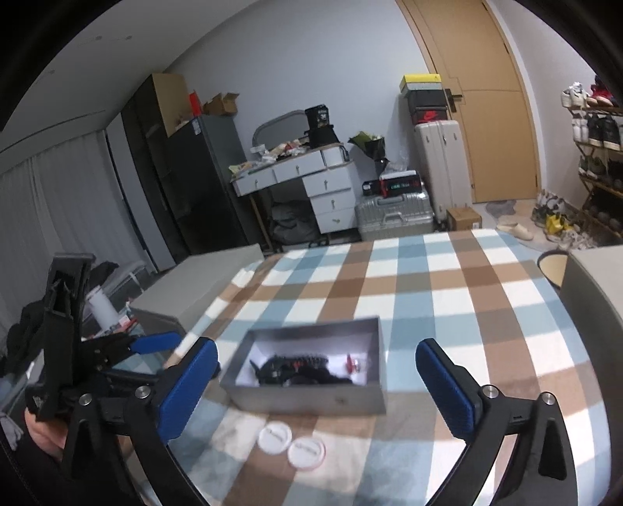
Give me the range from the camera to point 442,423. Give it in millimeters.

It's 180 mm away.

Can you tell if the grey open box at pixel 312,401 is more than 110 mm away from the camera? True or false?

true

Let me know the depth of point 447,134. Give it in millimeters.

I'd estimate 1154 mm.

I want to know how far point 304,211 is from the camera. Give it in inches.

I'd say 79.7 in.

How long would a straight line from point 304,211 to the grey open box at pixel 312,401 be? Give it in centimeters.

Close to 191.9 cm.

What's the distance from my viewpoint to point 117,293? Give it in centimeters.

The depth is 121.9 cm.

